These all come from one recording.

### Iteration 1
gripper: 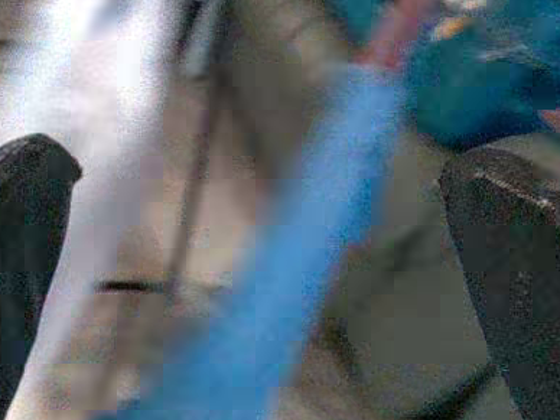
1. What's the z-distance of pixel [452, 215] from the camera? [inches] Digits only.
4.1
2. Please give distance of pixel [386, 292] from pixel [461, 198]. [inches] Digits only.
36.2
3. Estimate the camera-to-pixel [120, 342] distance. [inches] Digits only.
37.2

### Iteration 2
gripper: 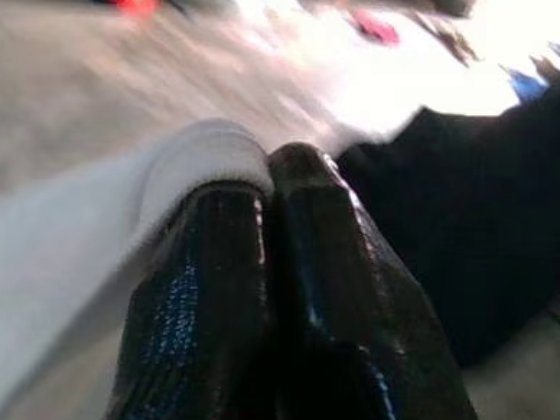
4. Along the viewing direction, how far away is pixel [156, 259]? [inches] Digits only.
2.7
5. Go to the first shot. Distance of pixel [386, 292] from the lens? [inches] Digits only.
39.3
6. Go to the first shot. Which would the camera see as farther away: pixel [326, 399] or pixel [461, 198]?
pixel [326, 399]
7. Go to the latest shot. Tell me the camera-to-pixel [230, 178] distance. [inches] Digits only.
3.1
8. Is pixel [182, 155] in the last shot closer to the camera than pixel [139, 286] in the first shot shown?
yes
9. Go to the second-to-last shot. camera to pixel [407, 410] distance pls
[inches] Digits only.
38.9
